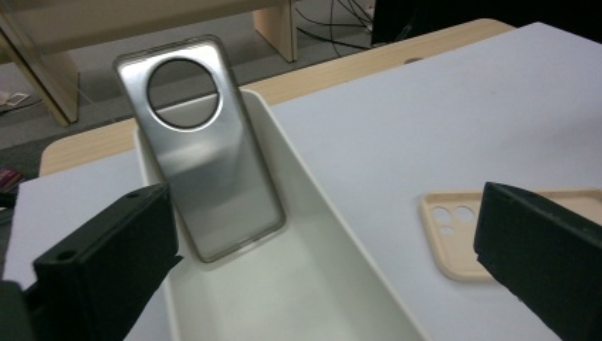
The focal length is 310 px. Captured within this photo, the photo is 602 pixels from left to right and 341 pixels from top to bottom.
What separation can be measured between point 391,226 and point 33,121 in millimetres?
1925

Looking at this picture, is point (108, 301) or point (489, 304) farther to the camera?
point (489, 304)

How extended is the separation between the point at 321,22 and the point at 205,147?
2.21 meters

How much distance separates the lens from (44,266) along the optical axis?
5.3cm

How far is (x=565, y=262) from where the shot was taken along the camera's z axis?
0.06 metres

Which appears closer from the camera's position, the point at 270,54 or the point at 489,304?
the point at 489,304

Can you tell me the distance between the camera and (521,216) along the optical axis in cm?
7.3

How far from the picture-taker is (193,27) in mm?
2220

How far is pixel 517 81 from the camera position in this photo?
420mm

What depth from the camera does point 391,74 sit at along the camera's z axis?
0.44 meters

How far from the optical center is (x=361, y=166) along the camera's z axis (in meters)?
0.32

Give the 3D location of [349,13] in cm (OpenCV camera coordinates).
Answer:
(35.8, -115.0, 223.9)

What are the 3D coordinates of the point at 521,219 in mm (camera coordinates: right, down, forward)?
(53, 12, 73)

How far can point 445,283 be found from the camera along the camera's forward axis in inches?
9.27

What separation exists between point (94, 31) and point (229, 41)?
86.2cm

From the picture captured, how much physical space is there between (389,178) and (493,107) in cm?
19.0

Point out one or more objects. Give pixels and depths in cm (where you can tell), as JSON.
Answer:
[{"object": "clear case", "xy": [202, 149]}, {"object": "white bin", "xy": [334, 235], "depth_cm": 18.0}]

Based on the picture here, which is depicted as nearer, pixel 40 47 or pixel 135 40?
pixel 40 47
